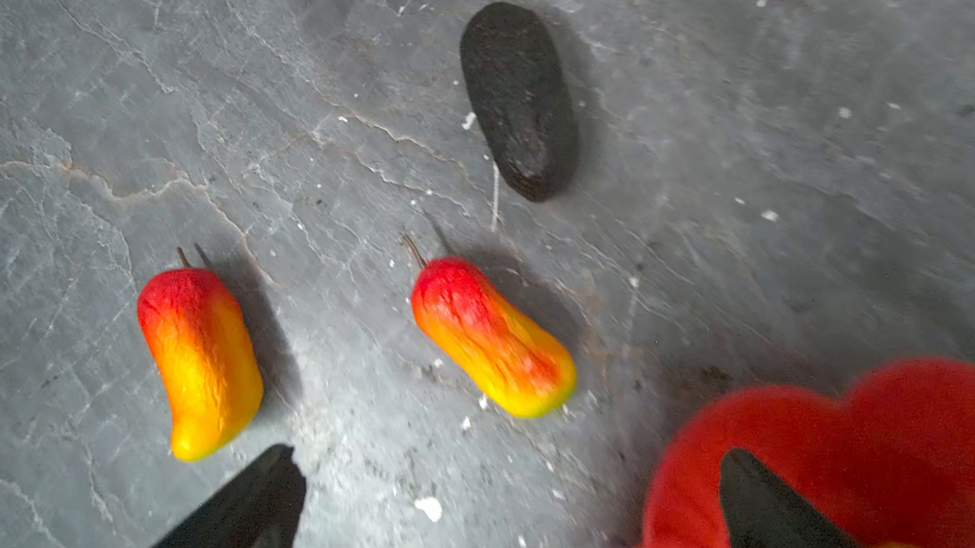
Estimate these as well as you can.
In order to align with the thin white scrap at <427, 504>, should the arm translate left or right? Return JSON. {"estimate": "left"}
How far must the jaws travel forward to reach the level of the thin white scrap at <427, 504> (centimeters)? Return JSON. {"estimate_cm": 6.4}
